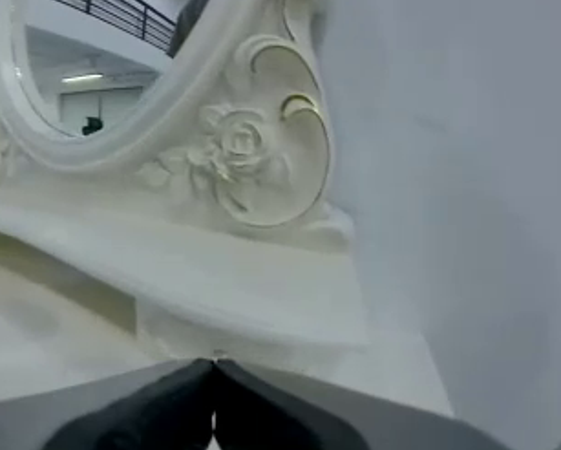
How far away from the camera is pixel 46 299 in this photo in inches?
10.06

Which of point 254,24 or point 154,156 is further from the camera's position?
point 154,156

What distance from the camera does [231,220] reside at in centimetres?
29.6

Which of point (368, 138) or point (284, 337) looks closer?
point (284, 337)

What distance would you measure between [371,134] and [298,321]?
0.660 ft

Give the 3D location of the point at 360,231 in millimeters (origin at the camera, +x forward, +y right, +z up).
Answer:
(303, 87, -7)

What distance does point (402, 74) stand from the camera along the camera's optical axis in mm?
251

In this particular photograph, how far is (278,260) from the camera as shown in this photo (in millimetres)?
263

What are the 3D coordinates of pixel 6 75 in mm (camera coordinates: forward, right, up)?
(286, -453, 263)

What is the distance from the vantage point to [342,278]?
0.806 feet

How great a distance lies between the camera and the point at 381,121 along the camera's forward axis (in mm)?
271

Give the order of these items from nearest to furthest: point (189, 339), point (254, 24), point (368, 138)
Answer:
point (189, 339) → point (254, 24) → point (368, 138)

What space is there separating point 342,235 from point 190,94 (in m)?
0.212

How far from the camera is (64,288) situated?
0.283 meters

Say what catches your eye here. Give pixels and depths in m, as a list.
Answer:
- low raised shelf (176, 277): 0.201 m

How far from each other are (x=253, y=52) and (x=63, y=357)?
34.6cm

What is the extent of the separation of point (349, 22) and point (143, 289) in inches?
12.04

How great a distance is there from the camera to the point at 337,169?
29.0 centimetres
